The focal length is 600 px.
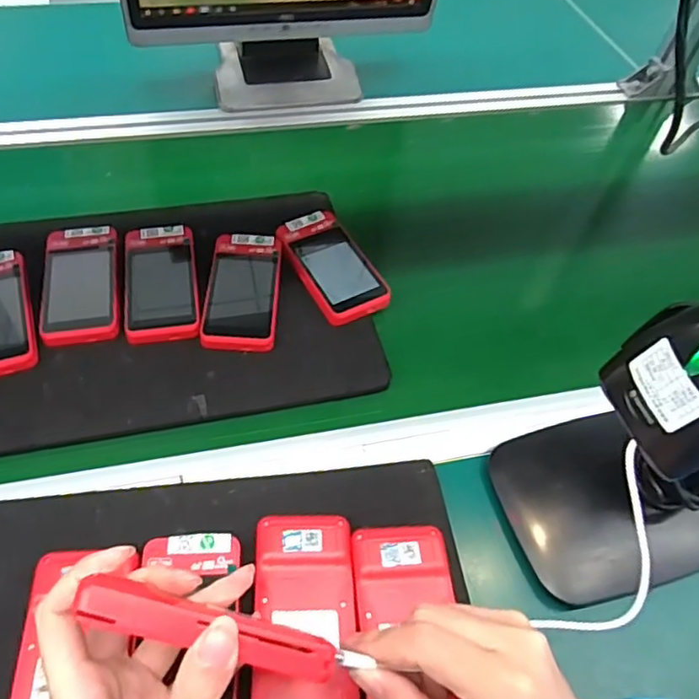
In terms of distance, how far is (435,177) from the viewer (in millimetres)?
980

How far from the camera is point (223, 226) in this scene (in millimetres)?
592

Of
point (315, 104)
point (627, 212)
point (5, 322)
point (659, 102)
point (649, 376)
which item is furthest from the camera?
point (627, 212)

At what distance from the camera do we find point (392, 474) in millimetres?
459

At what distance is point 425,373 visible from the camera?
1153 mm

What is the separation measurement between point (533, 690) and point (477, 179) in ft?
2.733

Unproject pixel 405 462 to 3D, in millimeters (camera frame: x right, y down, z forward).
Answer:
(42, 85, 469)

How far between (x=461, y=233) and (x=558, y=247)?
16.9 centimetres

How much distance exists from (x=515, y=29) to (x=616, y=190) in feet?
1.065

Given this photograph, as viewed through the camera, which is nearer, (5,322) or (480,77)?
(5,322)

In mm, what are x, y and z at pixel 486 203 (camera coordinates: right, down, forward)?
(231, -250, 1017)

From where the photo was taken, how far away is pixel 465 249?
42.45 inches

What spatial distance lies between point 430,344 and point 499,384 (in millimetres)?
152

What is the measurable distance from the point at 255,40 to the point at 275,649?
0.704 meters

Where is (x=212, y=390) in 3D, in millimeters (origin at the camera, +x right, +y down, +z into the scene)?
(-112, 33, 484)

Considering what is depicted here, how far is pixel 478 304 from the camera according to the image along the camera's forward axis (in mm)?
1127

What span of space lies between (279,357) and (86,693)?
280 millimetres

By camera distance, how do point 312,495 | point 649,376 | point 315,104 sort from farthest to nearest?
point 315,104 → point 312,495 → point 649,376

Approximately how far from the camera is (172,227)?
0.556 m

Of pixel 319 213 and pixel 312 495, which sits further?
pixel 319 213

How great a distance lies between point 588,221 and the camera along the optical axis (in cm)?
100.2

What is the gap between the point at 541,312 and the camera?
3.673 feet

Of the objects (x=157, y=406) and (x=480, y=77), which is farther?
(x=480, y=77)
